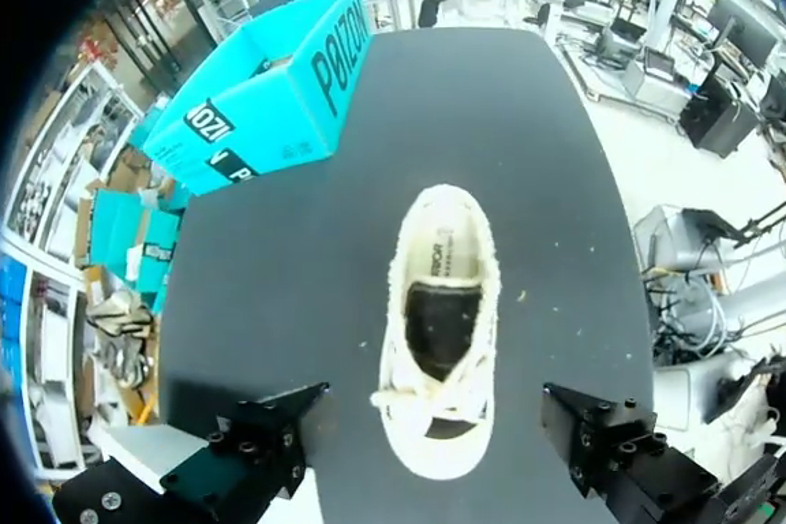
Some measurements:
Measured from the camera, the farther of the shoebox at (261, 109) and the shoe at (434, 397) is the shoebox.
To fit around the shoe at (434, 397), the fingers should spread 7.1 centimeters.
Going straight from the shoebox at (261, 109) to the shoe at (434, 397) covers 33.9 centimeters.
